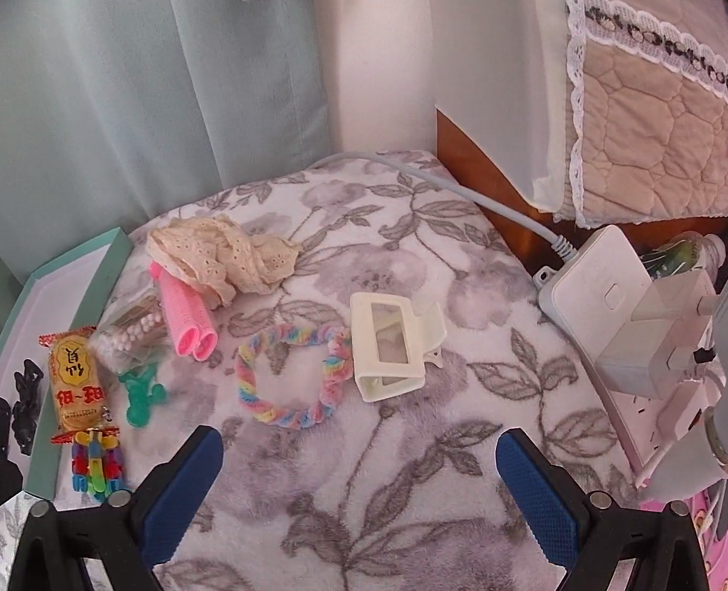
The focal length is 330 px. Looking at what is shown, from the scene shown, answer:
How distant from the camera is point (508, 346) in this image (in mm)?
177

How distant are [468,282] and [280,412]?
14.2 cm

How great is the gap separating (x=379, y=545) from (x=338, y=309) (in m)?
0.140

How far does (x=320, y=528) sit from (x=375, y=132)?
1.209ft

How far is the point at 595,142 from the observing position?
157 mm

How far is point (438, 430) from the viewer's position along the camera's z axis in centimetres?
15.1

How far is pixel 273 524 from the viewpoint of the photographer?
12.8 cm

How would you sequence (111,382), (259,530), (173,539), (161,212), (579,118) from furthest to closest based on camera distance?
(161,212)
(111,382)
(579,118)
(259,530)
(173,539)

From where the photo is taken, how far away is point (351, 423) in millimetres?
160

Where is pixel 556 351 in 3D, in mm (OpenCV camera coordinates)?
(115, 30, 170)

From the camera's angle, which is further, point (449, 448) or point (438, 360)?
point (438, 360)

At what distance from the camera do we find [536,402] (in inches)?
6.00

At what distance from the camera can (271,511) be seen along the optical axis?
0.132 meters

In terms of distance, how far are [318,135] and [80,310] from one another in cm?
29.7

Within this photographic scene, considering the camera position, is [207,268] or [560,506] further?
[207,268]

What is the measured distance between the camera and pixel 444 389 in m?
0.166

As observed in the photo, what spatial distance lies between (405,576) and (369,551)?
0.070 ft

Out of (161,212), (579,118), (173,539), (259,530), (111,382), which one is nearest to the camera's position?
(173,539)

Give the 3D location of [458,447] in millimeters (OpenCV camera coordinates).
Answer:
(47, 73, 144)

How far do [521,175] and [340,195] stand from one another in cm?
16.4

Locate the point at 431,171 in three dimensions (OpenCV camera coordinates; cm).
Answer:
(6.6, -12.4, 30.9)

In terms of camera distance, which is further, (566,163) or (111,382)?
(111,382)

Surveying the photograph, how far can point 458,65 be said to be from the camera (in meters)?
0.226
